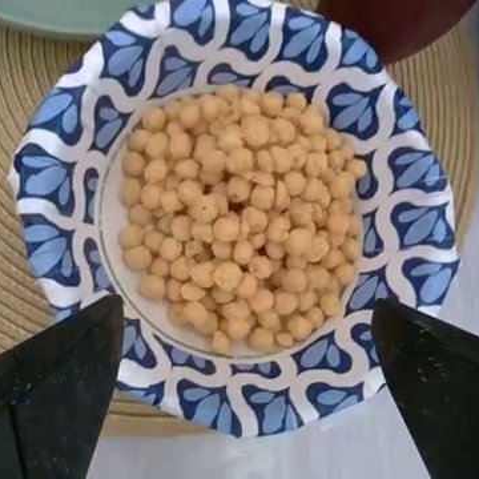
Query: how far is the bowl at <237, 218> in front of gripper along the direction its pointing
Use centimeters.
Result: 8.1
